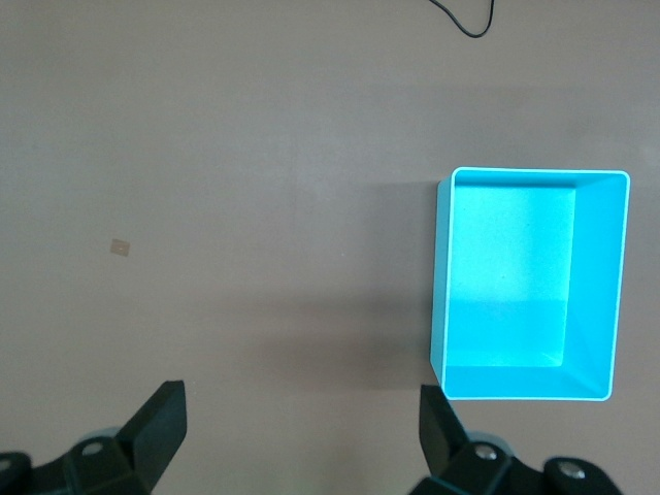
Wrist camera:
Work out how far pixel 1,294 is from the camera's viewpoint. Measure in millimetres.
It's roughly 635 millimetres from the lens.
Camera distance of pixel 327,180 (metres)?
Roughly 0.623 metres from the viewpoint.
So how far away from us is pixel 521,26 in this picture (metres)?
About 0.605 metres from the camera.
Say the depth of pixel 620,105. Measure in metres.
Maybe 0.616 metres.
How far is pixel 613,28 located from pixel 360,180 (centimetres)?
It's about 45.1 centimetres.
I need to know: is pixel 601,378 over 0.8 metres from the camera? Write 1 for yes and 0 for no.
0
